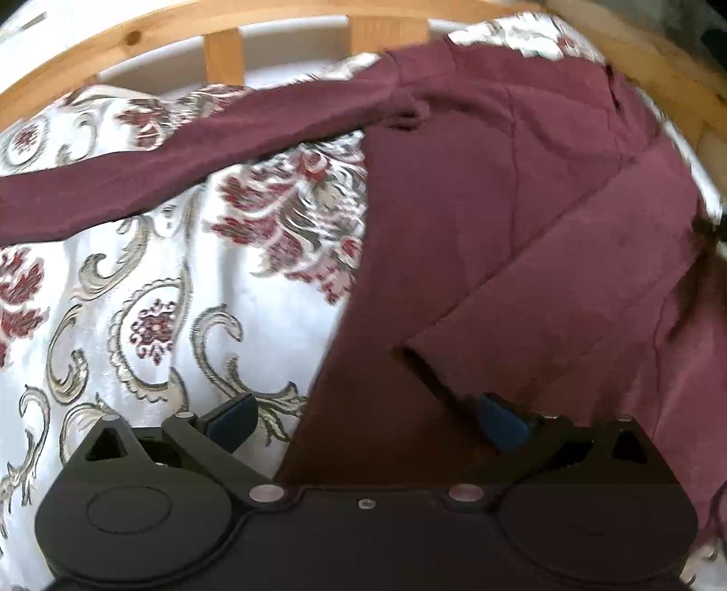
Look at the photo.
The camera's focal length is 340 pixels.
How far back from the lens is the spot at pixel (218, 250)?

About 0.197 m.

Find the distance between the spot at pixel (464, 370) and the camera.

About 0.165 m.

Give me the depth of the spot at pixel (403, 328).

About 0.184 m.

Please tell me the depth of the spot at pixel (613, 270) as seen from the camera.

About 0.195 m.

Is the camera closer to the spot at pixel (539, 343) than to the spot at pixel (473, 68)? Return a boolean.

True

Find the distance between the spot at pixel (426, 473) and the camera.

About 0.147 m.

